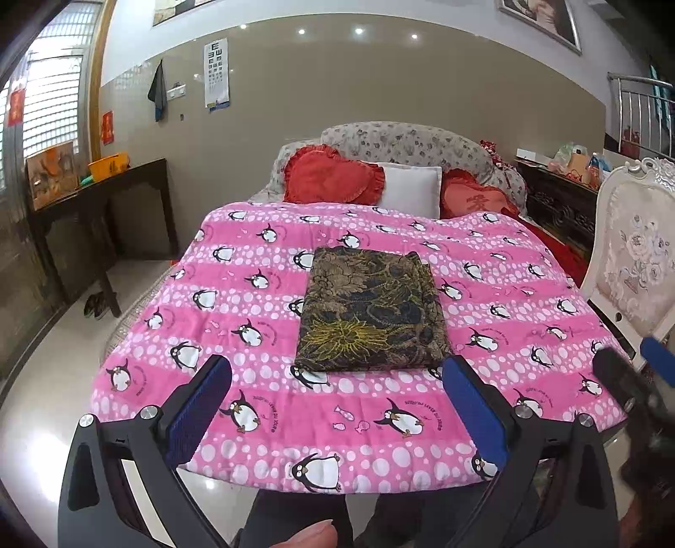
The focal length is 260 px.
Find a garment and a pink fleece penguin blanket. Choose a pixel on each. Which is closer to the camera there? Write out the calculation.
Garment: pixel (371, 312), depth: about 37.9 cm
Pink fleece penguin blanket: pixel (287, 428), depth: about 25.8 cm
Compare the depths: 25.8 < 37.9
Answer: pink fleece penguin blanket
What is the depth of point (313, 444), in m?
0.241
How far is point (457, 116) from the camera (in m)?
1.182
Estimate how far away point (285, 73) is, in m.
1.122
